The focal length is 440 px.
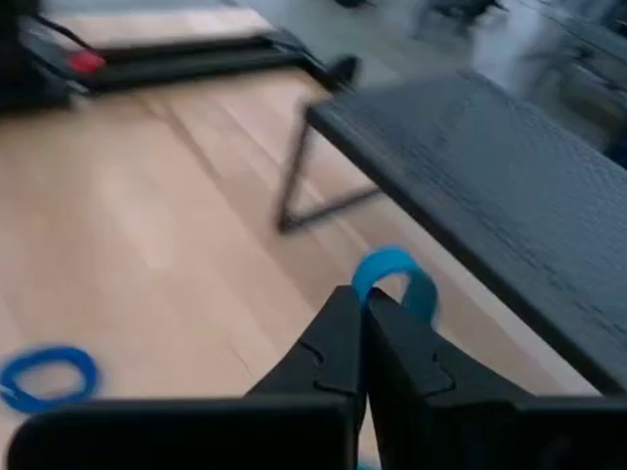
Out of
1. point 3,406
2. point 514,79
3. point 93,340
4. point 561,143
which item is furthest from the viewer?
point 514,79

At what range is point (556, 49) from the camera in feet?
9.500

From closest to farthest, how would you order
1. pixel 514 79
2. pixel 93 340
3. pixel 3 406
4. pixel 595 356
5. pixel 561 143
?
1. pixel 595 356
2. pixel 3 406
3. pixel 93 340
4. pixel 561 143
5. pixel 514 79

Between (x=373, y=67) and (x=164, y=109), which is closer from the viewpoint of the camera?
(x=164, y=109)

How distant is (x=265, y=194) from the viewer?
0.436m

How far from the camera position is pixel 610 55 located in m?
2.678

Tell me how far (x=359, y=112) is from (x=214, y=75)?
30.9 centimetres

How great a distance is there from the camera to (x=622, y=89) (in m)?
2.684

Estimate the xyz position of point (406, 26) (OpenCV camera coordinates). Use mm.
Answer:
(669, -1508, 3130)

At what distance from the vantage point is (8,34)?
39.6cm

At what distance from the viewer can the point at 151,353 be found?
30.3 cm

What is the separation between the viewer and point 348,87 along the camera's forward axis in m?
0.613

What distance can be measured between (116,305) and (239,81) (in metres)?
0.352

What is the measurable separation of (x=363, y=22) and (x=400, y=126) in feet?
9.887

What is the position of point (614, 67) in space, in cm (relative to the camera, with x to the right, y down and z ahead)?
(188.5, -104.8, 268.1)

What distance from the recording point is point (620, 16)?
8.335ft

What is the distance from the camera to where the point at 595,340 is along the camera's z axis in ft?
0.713

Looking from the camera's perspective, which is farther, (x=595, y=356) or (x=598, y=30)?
(x=598, y=30)

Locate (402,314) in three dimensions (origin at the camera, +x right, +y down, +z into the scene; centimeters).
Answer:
(1.8, 1.6, 8.8)

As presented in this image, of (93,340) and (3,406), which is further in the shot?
(93,340)

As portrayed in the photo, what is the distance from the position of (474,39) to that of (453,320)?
3.447m

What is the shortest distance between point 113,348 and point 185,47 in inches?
16.10

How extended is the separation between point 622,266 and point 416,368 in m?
0.256
